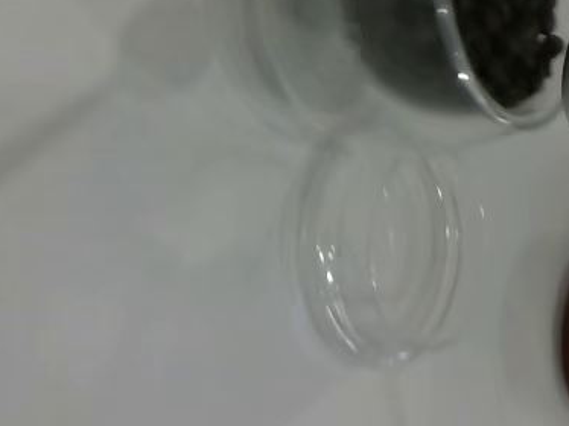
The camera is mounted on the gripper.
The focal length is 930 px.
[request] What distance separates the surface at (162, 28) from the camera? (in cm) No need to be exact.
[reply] 27cm
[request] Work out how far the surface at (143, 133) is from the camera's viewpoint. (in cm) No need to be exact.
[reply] 26cm
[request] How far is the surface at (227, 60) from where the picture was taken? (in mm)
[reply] 287mm
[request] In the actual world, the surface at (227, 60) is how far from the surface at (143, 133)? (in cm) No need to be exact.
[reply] 4cm
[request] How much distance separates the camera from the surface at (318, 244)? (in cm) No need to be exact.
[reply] 32cm
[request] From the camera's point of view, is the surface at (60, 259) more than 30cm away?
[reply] no
